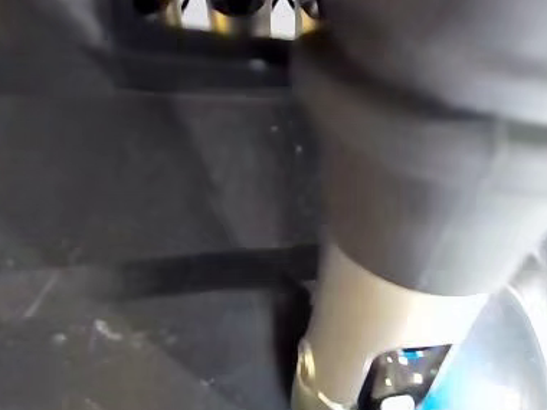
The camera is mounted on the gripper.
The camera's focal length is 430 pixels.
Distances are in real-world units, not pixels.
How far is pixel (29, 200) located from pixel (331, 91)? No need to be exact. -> 4 inches
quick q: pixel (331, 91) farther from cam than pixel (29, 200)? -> no
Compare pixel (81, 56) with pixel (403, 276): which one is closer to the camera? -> pixel (403, 276)
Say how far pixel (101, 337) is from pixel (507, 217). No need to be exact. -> 4 inches
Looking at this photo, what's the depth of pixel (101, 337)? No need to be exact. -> 4 inches
